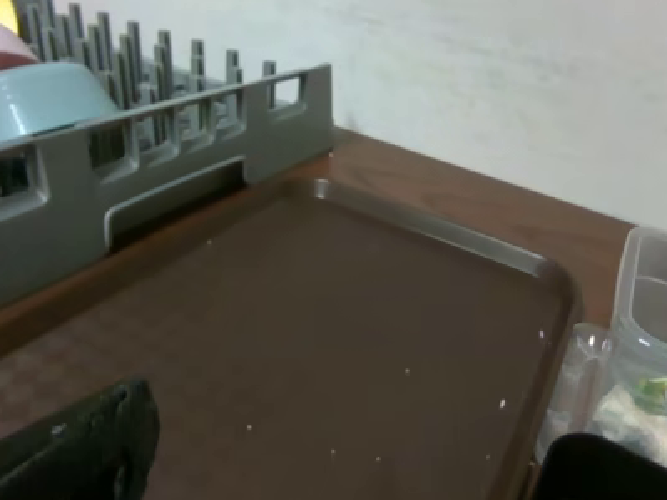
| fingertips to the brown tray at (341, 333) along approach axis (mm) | 227 |
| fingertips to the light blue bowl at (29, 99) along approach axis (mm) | 300 |
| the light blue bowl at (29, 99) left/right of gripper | left |
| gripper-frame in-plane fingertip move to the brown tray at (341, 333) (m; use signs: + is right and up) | (-0.051, -0.143) |
